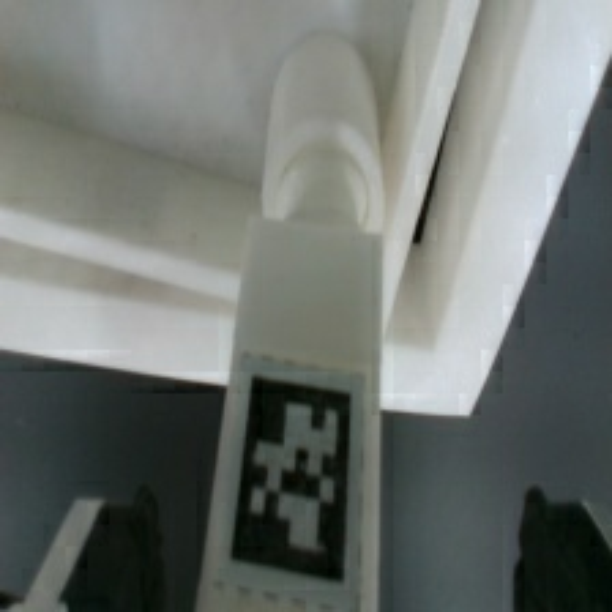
Pixel (181, 482) — depth in cm? Number only. 22.6
Pixel (446, 53) — depth in cm? Number only. 9.8
The black-and-white square tag at pixel (296, 471) — depth in cm? Number only. 7.8
Pixel (389, 331) — depth in cm? Number only. 13.4
Pixel (274, 479) — depth in cm? Number only. 7.7
Pixel (176, 269) — depth in cm? Number only. 12.3
From the camera, how far is pixel (181, 146) in cm? Number only. 13.8
